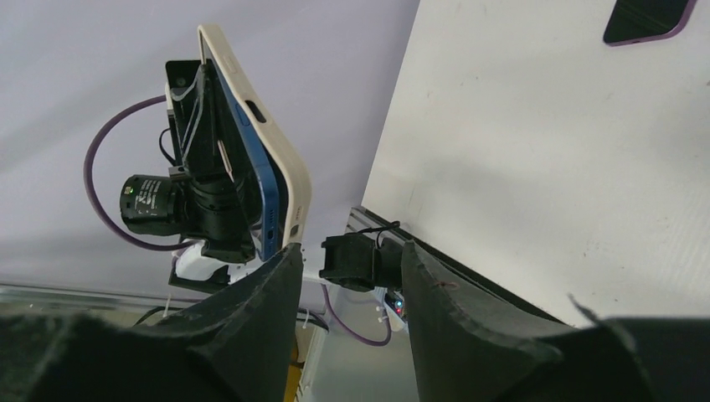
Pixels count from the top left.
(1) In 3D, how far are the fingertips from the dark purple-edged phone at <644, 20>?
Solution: About 15 in
